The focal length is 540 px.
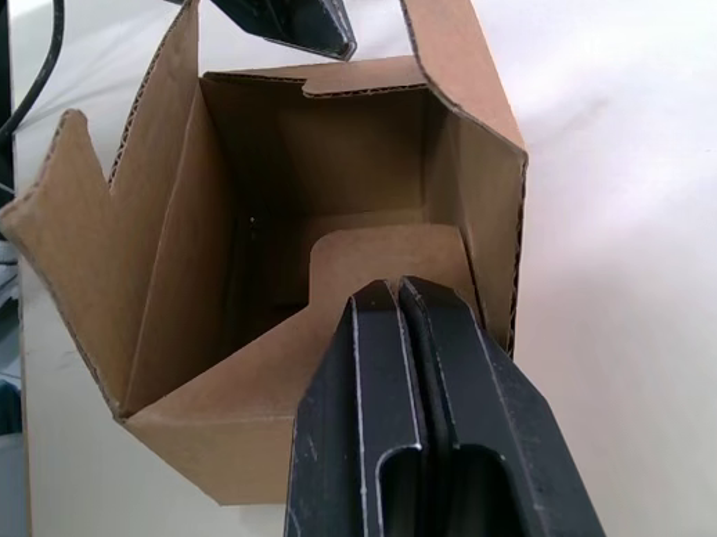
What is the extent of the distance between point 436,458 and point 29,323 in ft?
0.659

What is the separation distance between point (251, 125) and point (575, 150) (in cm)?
11.9

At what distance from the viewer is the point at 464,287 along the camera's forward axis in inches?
4.32

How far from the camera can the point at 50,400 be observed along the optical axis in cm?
18.2

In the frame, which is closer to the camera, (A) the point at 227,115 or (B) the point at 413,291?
(B) the point at 413,291

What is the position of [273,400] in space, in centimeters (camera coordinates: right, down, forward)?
(-1.5, 2.3, 9.2)

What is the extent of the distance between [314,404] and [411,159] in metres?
0.118

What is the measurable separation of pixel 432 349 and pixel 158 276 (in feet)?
0.228

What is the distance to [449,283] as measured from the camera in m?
0.110

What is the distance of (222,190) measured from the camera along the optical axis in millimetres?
164

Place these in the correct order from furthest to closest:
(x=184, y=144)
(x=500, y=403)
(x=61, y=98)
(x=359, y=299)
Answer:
(x=61, y=98) > (x=184, y=144) > (x=359, y=299) > (x=500, y=403)

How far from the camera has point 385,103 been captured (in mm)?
150

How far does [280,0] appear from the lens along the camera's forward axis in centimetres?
17.3

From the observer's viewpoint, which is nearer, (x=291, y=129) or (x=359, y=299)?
(x=359, y=299)

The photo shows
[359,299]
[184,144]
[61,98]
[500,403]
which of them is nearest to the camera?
[500,403]

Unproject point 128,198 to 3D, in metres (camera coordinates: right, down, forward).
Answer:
(-0.045, -0.014, 0.103)

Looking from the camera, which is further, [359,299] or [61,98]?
[61,98]

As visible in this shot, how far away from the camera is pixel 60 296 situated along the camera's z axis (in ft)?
0.266

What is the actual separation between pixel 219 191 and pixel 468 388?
118 mm

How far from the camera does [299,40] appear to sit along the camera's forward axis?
18.4 centimetres

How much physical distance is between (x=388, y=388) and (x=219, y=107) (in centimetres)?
11.8

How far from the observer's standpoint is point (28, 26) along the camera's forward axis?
354 millimetres

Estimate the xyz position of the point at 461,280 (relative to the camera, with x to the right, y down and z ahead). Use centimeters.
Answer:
(2.1, 0.2, 11.0)
